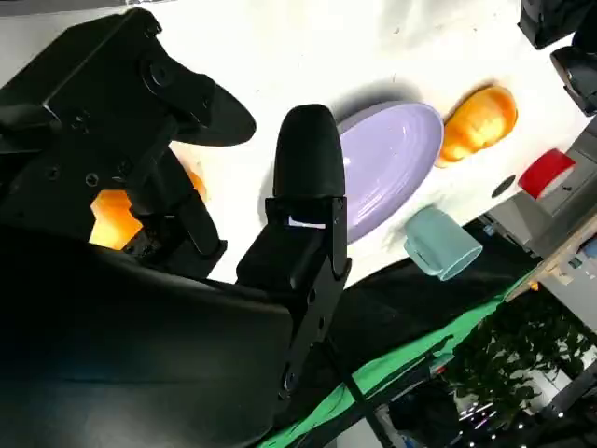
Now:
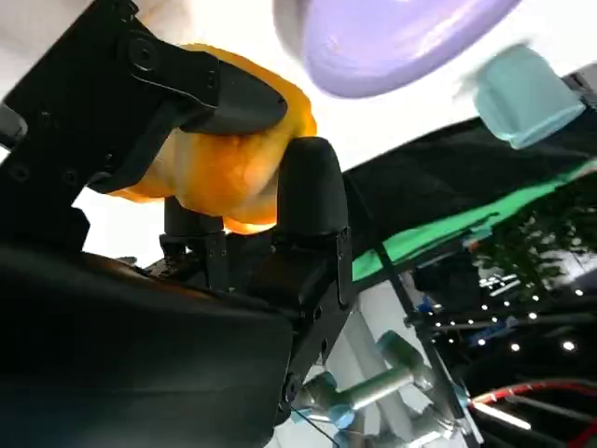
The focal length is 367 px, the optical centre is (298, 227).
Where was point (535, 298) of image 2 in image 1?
[520, 426]
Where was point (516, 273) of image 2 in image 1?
[492, 398]
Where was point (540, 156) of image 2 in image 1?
[475, 281]
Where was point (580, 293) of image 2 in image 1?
[561, 415]
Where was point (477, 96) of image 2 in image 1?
[406, 242]
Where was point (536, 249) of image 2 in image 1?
[504, 370]
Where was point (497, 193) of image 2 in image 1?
[447, 317]
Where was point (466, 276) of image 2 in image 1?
[443, 409]
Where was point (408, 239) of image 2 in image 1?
[375, 369]
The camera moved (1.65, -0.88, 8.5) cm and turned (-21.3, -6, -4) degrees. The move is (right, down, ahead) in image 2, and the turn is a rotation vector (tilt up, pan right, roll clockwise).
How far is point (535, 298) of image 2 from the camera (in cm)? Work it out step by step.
Same point in image 1: (520, 426)
Lens distortion: small
Corrected for the turn = (520, 426) rotated by (21.3, 6, 4) degrees = (534, 295)
Shift in y = 295 − 298 = -3 px, too small to triangulate
Depth by eye ≈ 458.0 cm
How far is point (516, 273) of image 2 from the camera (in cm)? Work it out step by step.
Same point in image 1: (492, 398)
Lens distortion: small
Corrected for the turn = (492, 398) rotated by (21.3, 6, 4) degrees = (514, 269)
Shift in y = 269 − 273 = -4 px, too small to triangulate
Depth by eye ≈ 431.9 cm
